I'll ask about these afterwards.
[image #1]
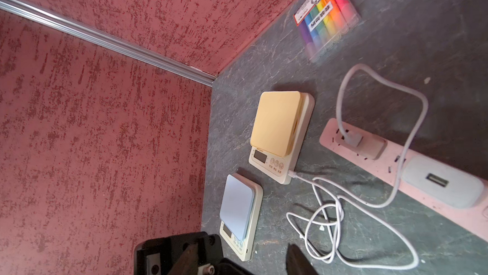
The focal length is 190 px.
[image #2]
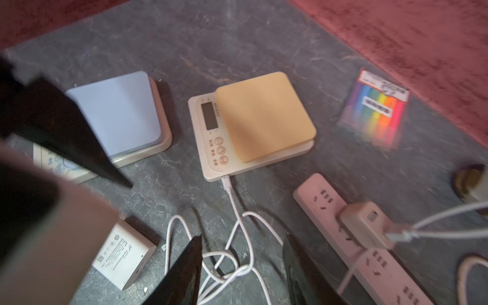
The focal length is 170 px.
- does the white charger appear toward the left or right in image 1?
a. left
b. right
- b
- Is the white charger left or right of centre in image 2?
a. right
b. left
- b
